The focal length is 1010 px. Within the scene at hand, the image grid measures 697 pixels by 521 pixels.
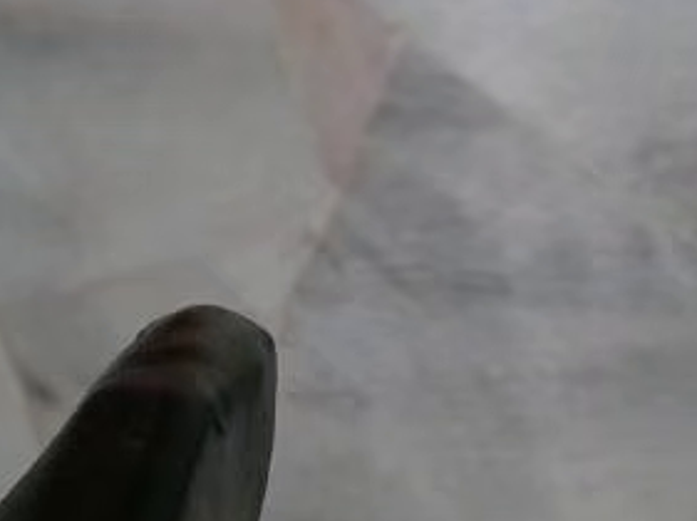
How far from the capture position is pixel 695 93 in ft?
1.86

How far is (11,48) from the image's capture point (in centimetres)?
68.2

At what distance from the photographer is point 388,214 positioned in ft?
2.08

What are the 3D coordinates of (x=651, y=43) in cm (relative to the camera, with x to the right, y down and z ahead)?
(17.4, -12.5, 56.9)

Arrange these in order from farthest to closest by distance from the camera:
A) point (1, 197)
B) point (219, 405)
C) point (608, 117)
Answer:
point (1, 197) → point (608, 117) → point (219, 405)

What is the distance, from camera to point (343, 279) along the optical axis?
0.65 meters

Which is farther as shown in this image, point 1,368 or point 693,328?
point 1,368

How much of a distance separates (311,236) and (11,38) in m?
0.24

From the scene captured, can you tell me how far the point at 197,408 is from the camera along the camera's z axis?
77 mm

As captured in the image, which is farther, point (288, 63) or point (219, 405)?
point (288, 63)

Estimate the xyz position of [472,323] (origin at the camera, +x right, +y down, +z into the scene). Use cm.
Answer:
(7.9, 4.0, 63.4)

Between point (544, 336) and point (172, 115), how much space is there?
277mm

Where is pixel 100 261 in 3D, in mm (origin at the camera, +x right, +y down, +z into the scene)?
(-166, 1, 696)

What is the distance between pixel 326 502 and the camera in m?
0.69

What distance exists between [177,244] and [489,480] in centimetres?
25.8

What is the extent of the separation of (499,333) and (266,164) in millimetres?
183

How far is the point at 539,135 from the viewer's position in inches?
23.58

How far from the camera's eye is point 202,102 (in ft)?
2.15

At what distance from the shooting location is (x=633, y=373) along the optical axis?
0.61 metres

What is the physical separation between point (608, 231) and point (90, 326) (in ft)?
1.17

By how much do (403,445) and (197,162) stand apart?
0.749ft

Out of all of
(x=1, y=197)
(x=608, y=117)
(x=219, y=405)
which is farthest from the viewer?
(x=1, y=197)

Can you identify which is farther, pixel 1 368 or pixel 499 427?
pixel 1 368
